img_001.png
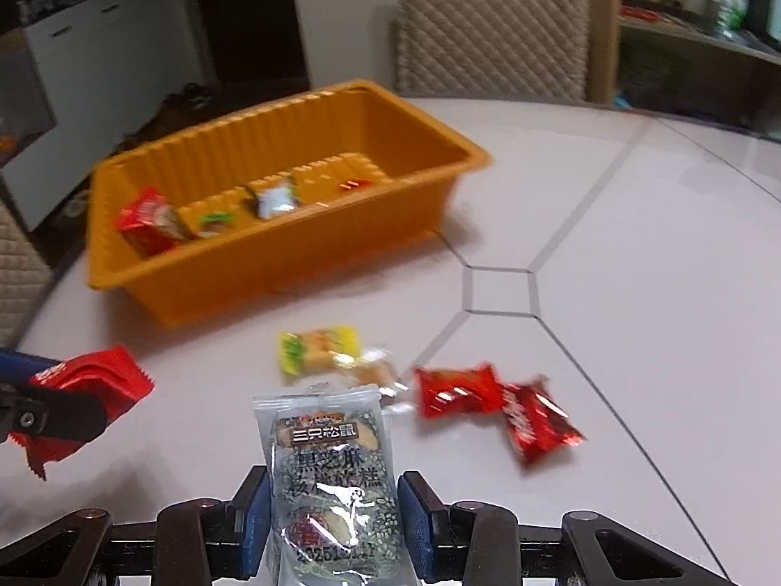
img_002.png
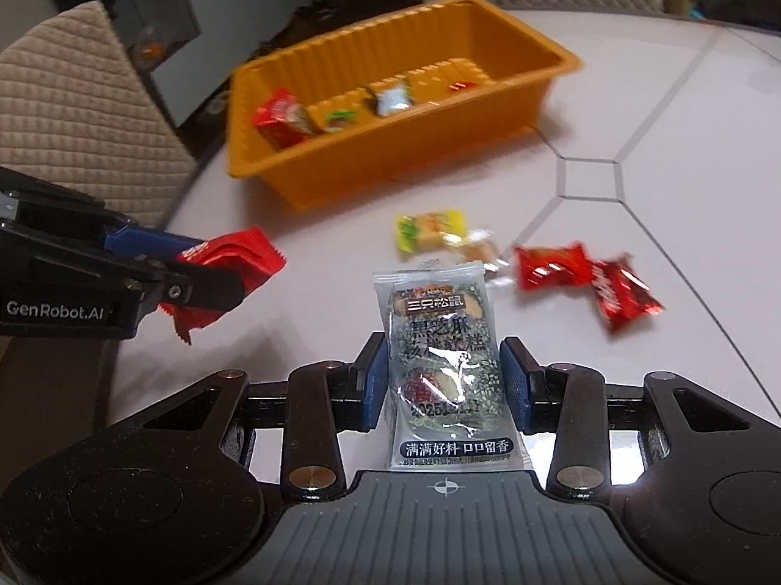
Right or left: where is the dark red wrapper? Right.
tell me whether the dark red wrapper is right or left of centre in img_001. Right.
